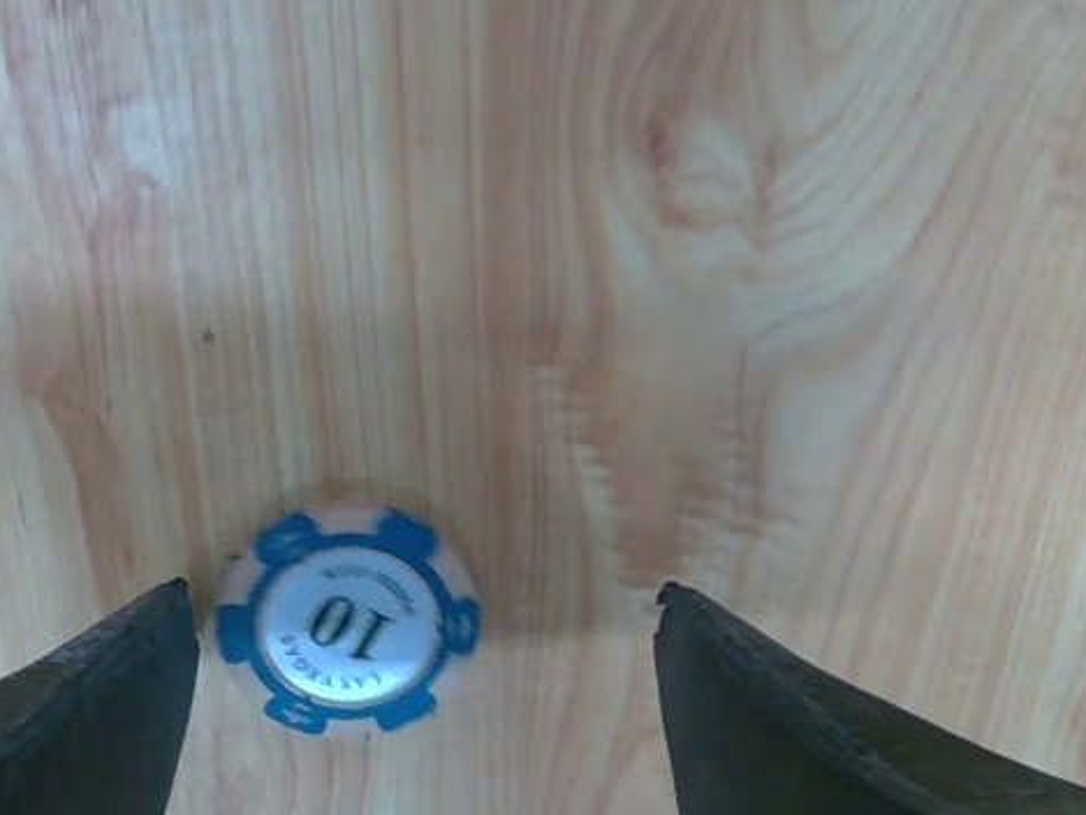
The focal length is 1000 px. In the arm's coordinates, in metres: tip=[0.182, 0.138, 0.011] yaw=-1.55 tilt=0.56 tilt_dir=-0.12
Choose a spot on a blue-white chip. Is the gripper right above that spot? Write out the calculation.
Blue-white chip: at (350, 614)
Where the gripper would land: (423, 607)
Gap right in the image ≈ -0.010 m
Gap up in the image ≈ -0.001 m
Image right, in the arm's axes = (cos(yaw), sin(yaw)) = (cos(-1.55), sin(-1.55)) = (0.021, -1.000)
Image up, in the arm's axes = (-sin(yaw), cos(yaw)) = (1.000, 0.021)
Move = gap right × image right + gap up × image up = -0.010 × (0.021, -1.000) + (-0.001) × (1.000, 0.021) = (-0.001, 0.010) m
Target = tip + move = (0.182, 0.138) + (-0.001, 0.010) = (0.181, 0.148) m
Length of the move = √((-0.001)² + 0.010²) = 0.010 m
Lined up (within 0.02 m)? 0.010 < 0.02, so yes
